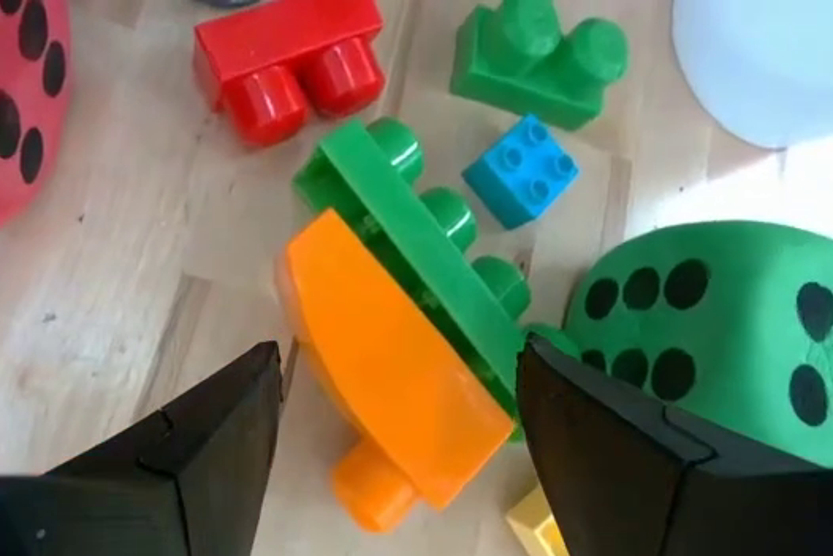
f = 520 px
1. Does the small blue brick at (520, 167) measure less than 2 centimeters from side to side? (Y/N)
N
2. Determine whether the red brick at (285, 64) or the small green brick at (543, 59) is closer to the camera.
the red brick
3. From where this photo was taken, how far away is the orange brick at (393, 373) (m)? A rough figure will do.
about 0.16 meters
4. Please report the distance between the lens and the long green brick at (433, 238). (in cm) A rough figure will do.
about 17 centimeters
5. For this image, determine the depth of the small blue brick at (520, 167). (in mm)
about 193 millimeters
